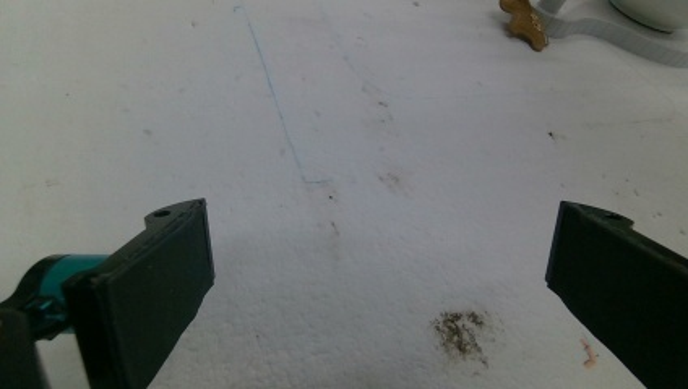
3D dist point (511, 357) to point (388, 135)	11.8 centimeters
depth reading for point (226, 323)	11.9 centimeters
point (388, 135) depth from viewpoint	19.1 centimeters
depth order point (49, 109) vs point (645, 357) - farther	point (49, 109)
point (206, 54) behind point (265, 310) (depth)	7.2 centimeters
distance from point (206, 54) to point (265, 310)	14.8 centimeters
sensor-to-point (511, 357) distance	13.5 centimeters
